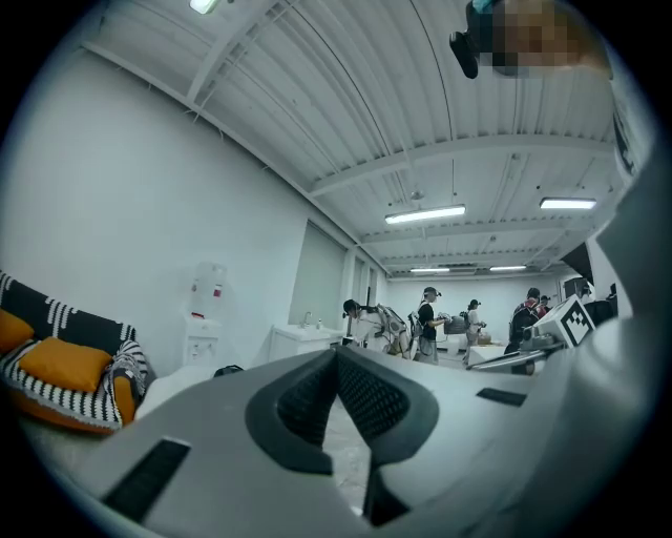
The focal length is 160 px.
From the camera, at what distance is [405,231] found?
10.388ft

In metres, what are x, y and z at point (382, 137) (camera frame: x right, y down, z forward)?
(0.527, -1.391, 1.376)

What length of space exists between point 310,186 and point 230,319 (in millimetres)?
2055

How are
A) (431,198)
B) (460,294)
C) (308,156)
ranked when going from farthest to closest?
1. (460,294)
2. (431,198)
3. (308,156)

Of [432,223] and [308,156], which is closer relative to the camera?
[308,156]

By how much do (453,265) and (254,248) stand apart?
5201 mm

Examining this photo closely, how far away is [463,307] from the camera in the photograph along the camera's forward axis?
4085 millimetres

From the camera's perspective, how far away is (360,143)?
151.7 cm

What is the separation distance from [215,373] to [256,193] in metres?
1.855

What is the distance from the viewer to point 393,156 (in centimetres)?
153.6

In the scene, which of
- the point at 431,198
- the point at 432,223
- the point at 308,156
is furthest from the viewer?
the point at 432,223

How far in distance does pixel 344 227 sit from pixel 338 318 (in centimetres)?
194.0

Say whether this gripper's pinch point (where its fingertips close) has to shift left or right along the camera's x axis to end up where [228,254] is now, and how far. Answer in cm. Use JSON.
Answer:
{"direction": "left", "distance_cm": 106.7}

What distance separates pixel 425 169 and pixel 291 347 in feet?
8.801

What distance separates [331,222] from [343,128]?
1.774m

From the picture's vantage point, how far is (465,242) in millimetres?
3096

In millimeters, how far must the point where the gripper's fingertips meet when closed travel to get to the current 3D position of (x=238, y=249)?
1747

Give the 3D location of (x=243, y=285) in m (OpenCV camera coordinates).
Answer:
(-0.961, 0.200, 1.540)

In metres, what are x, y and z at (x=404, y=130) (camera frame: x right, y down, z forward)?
(0.730, -1.394, 1.242)

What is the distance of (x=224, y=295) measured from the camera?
4.464ft

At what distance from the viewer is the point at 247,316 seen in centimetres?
154.8

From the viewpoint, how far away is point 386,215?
2.347 meters

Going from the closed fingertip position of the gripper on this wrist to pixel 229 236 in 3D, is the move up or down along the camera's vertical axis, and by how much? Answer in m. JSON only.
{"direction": "up", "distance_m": 0.356}

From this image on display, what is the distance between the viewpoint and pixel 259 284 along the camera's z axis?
67.33 inches

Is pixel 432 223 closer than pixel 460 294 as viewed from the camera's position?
Yes

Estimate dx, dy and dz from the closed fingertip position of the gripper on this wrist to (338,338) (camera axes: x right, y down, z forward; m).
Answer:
(0.065, 0.997, 2.059)

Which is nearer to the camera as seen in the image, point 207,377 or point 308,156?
point 207,377
